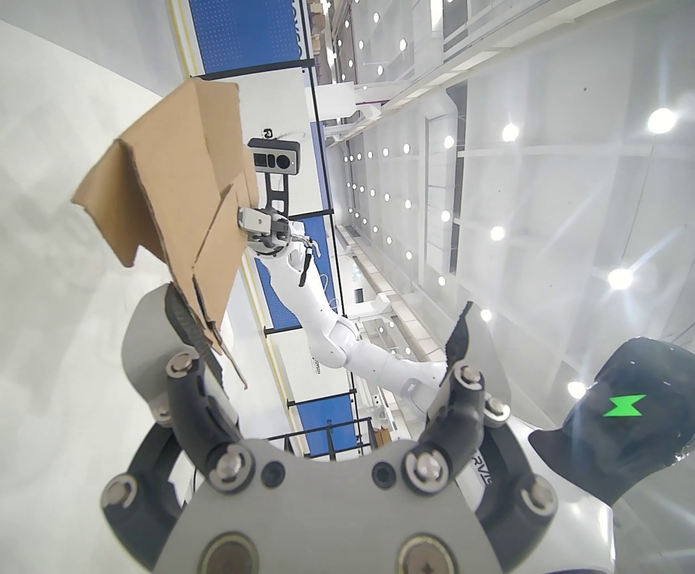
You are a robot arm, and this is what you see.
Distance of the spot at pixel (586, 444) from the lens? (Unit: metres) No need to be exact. Approx. 0.4 metres
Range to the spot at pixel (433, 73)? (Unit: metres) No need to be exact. Approx. 3.8 metres
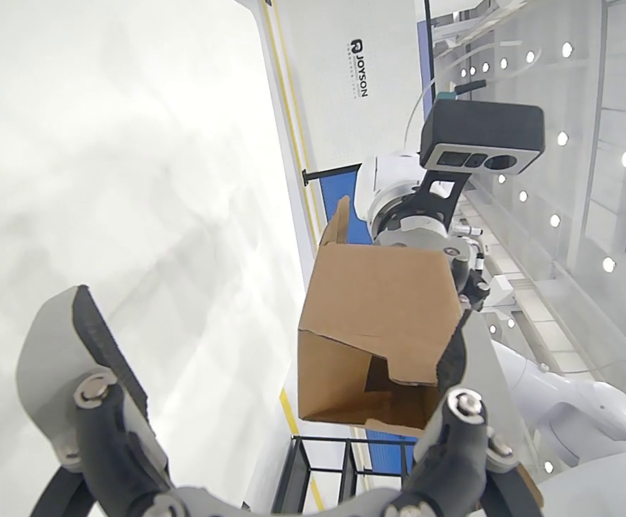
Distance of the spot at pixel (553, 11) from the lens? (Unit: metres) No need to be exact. Approx. 4.9 metres
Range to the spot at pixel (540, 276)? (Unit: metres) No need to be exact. Approx. 5.7 metres
